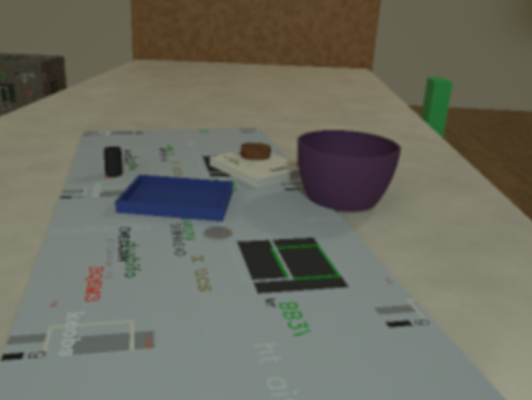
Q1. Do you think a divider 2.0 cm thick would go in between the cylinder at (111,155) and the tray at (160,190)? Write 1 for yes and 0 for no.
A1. 1

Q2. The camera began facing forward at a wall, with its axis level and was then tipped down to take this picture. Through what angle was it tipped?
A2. around 22 degrees

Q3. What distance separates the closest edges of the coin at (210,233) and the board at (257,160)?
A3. around 11.2 cm

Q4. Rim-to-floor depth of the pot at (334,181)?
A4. around 5.3 cm

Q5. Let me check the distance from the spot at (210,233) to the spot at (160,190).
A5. around 11.4 cm

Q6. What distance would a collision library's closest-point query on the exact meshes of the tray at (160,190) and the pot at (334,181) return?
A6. around 7.1 cm

